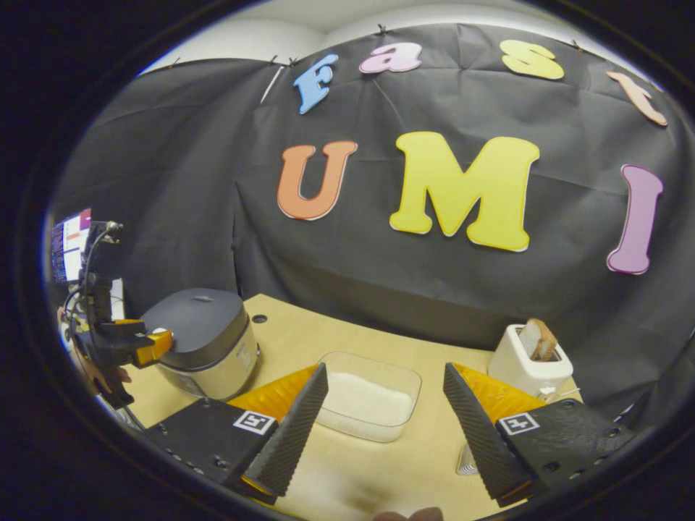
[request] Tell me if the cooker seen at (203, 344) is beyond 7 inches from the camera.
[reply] Yes.
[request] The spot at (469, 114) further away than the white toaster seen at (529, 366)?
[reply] Yes.
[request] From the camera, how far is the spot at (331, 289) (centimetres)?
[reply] Roughly 79.0 centimetres.
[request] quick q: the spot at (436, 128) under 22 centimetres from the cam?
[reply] No.
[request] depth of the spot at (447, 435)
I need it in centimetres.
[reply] Roughly 29.3 centimetres.
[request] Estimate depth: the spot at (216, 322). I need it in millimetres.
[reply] Roughly 388 millimetres.
